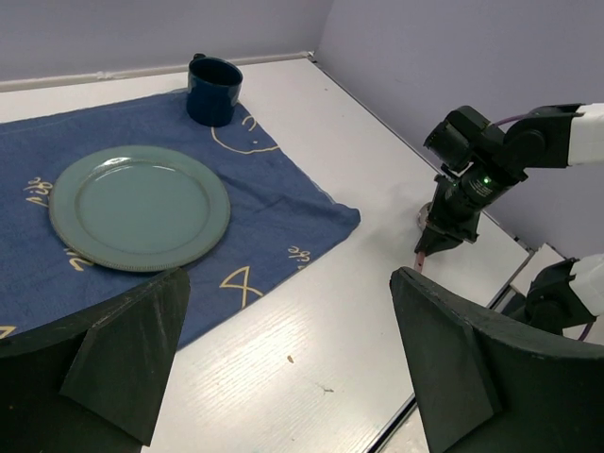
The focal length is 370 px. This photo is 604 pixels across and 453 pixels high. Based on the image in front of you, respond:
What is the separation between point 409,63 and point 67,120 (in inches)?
26.92

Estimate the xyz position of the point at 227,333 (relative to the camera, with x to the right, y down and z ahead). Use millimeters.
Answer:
(-90, 119, 432)

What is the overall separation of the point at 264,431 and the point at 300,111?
605mm

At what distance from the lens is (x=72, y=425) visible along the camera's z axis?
76mm

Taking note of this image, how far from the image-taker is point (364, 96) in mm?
935

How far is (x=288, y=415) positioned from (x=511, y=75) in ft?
2.321

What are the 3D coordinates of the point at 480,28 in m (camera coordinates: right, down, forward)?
(0.338, -0.389, 0.700)

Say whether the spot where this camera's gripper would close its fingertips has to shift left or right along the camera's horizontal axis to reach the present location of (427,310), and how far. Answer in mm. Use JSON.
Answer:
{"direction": "right", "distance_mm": 43}

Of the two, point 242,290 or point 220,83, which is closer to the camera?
point 242,290

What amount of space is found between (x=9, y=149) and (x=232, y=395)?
0.432m

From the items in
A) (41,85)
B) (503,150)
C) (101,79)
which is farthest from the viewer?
(101,79)

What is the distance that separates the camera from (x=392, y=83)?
2.854 ft

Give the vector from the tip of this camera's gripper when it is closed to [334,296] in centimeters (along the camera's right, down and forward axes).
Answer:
(4.7, 7.4, 36.4)

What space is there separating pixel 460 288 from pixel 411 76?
498 mm

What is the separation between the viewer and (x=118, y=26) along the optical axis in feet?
2.048

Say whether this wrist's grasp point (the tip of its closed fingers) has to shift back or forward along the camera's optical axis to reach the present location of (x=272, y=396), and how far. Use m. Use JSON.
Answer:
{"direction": "forward", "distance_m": 0.254}

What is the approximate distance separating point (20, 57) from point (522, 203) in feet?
3.073

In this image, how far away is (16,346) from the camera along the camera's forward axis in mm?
72

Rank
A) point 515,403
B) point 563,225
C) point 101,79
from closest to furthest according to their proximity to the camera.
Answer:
point 515,403 → point 101,79 → point 563,225

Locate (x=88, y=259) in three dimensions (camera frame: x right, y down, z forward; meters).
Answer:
(-0.245, 0.031, 0.414)

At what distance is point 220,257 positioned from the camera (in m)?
0.489

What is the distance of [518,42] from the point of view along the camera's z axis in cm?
66.6

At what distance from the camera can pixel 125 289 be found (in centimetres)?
42.0

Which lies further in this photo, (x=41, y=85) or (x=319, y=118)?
(x=319, y=118)

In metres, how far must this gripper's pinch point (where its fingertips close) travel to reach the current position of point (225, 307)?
0.320

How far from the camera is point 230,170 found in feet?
1.913

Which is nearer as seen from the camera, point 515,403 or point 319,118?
point 515,403
